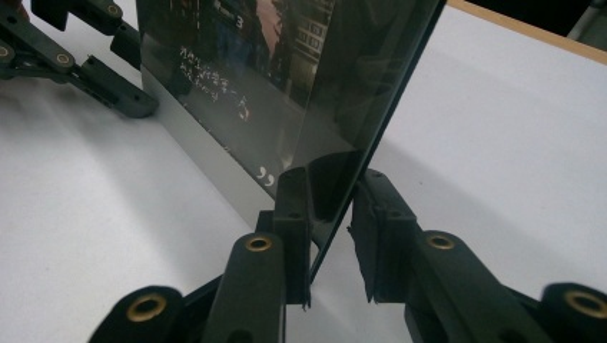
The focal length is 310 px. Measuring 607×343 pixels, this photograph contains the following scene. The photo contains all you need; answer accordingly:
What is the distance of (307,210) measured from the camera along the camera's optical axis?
0.08m

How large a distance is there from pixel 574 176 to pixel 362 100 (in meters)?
0.19

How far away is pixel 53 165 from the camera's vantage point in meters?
0.17

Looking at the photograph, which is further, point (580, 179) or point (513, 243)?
point (580, 179)

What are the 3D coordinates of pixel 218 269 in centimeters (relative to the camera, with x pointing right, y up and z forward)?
(-3.7, -4.3, 13.5)

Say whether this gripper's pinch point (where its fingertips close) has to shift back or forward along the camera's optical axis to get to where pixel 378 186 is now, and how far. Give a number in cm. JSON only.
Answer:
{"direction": "back", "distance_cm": 2.5}

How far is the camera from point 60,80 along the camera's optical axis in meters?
0.16

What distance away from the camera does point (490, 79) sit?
251 mm

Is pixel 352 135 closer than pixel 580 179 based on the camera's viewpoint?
Yes

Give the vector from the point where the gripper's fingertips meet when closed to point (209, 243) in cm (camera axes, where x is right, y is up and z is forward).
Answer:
(-5.2, -2.7, 3.0)

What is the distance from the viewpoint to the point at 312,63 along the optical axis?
0.08 metres

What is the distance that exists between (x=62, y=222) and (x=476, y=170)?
0.22 metres

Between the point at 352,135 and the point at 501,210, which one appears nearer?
the point at 352,135

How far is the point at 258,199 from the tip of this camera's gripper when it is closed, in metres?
0.03

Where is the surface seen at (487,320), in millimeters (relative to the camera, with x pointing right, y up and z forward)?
(29, -23, 48)

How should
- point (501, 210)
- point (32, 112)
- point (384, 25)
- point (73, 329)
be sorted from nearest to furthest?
point (384, 25)
point (73, 329)
point (501, 210)
point (32, 112)

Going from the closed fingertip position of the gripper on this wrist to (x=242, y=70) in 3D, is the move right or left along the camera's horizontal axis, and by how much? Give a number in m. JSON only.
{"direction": "left", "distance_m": 0.028}

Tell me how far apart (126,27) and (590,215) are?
285 mm

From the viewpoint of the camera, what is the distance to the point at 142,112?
0.18 m

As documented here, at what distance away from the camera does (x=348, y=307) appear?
0.13 m

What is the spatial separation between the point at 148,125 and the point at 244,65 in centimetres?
12.2

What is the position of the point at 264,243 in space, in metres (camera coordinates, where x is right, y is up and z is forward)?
(-0.009, -0.016, 0.070)

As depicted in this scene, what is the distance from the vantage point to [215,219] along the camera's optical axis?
151 millimetres

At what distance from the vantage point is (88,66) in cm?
16.3

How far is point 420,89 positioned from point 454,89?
1.09 inches

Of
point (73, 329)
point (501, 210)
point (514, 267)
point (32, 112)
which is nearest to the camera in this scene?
point (73, 329)

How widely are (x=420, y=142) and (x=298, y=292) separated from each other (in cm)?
15.0
